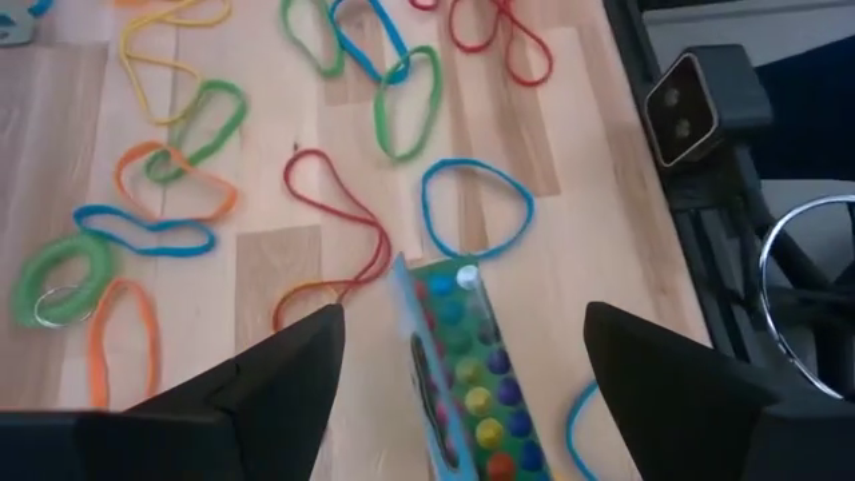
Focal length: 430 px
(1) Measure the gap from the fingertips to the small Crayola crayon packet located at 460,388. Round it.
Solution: about 2 cm
